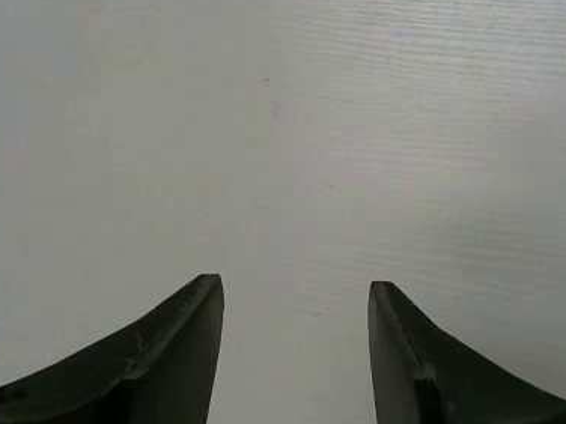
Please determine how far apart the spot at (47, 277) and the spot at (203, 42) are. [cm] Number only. 21.1
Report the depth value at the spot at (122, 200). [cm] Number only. 41.9
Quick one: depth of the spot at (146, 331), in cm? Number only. 10.6
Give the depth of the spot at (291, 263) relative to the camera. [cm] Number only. 37.3
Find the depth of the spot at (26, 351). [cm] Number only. 46.3
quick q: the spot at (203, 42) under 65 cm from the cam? yes
